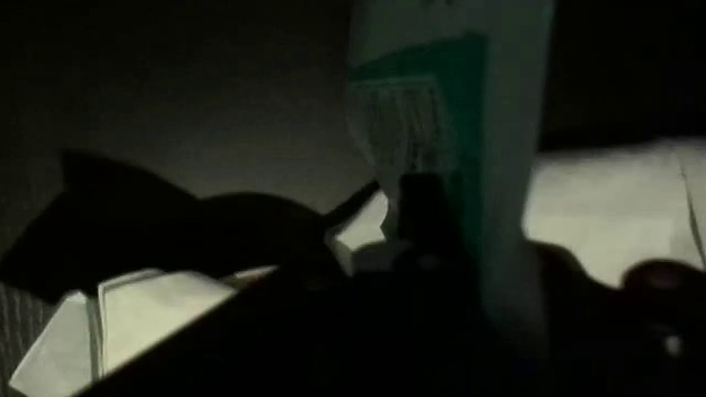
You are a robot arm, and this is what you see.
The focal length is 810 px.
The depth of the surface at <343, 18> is 462 mm.
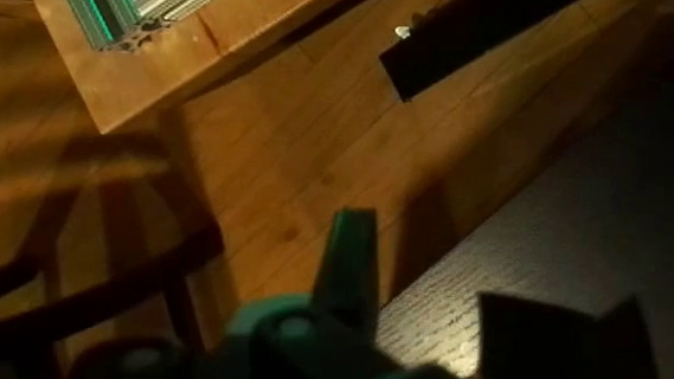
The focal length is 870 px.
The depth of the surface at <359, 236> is 147 mm.
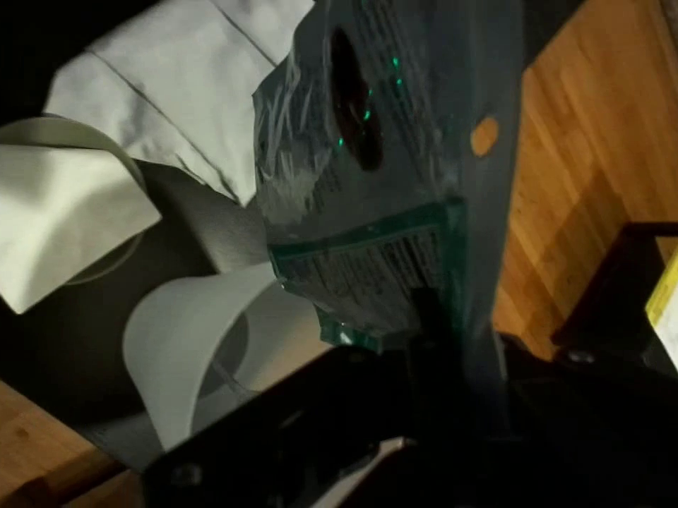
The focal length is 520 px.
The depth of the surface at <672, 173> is 2988 mm.
